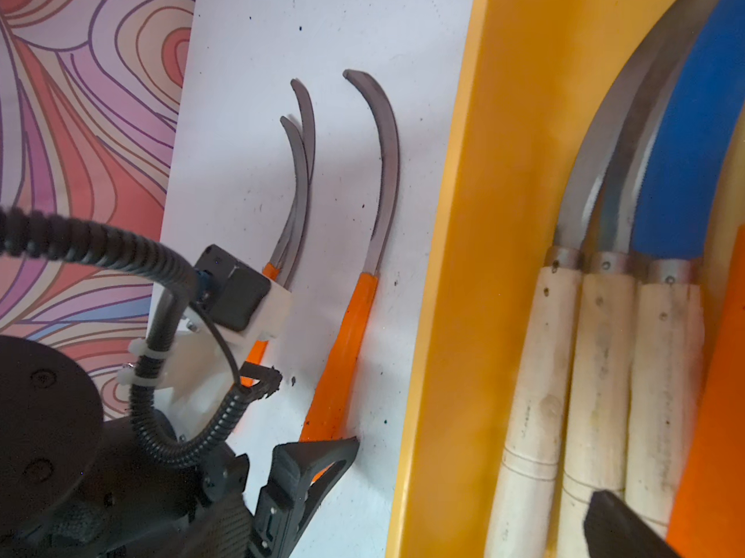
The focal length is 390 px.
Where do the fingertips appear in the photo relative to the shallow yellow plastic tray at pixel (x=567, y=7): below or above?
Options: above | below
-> below
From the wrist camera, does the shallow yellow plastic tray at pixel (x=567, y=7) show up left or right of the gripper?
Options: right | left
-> right
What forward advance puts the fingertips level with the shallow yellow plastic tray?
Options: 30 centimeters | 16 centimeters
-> 16 centimeters
